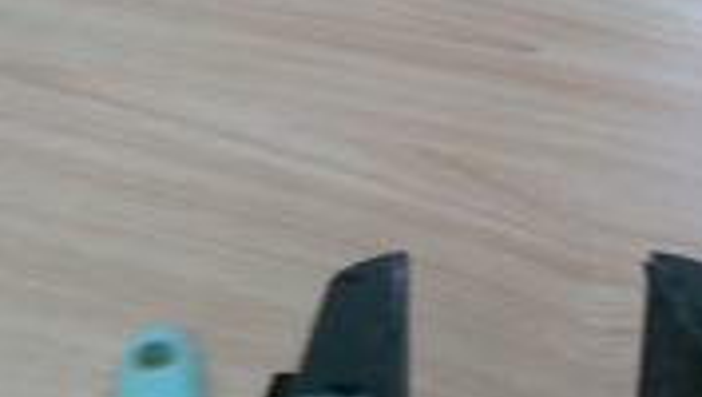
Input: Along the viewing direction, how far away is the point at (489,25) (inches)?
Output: It's 10.8in away.
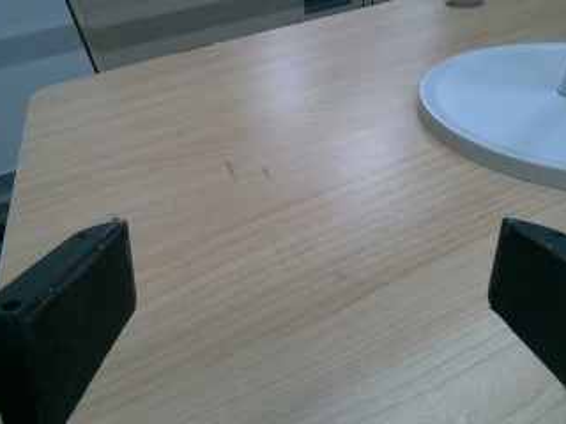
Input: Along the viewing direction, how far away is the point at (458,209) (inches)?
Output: It's 8.5in away.
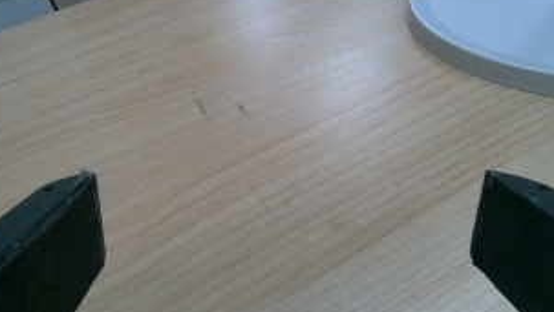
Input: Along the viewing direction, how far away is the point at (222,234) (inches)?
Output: It's 6.8in away.
